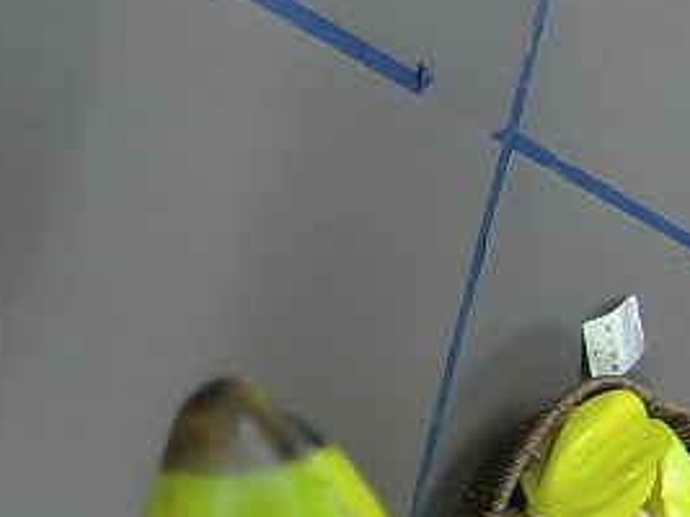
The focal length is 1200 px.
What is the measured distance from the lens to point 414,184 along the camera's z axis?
1.997 feet

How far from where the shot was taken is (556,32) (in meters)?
0.692

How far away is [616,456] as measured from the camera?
66.9cm

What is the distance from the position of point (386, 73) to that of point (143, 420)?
206mm

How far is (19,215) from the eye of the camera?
42.1 centimetres

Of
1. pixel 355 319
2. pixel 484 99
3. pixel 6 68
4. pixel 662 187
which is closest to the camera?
pixel 6 68

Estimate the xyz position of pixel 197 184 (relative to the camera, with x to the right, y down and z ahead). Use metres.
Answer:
(-0.060, -0.030, 0.490)

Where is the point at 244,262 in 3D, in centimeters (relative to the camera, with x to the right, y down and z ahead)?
(-4.4, 0.2, 52.0)

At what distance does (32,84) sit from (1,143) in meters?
0.024

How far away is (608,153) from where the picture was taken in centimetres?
76.6

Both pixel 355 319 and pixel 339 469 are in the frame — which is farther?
pixel 355 319

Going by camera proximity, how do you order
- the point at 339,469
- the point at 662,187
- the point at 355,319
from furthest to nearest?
the point at 662,187 > the point at 355,319 > the point at 339,469

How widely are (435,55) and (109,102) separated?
8.32 inches

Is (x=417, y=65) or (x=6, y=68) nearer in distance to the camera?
(x=6, y=68)

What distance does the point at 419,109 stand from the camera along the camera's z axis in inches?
23.72

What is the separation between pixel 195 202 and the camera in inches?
19.29

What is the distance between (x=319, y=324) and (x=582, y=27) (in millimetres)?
267

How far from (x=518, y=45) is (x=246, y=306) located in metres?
0.236

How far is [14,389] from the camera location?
1.417 ft

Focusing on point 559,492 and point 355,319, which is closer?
point 355,319

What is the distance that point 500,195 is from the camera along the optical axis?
2.210ft

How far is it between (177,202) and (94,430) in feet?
0.317

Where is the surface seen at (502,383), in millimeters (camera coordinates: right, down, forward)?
(90, 72, 707)
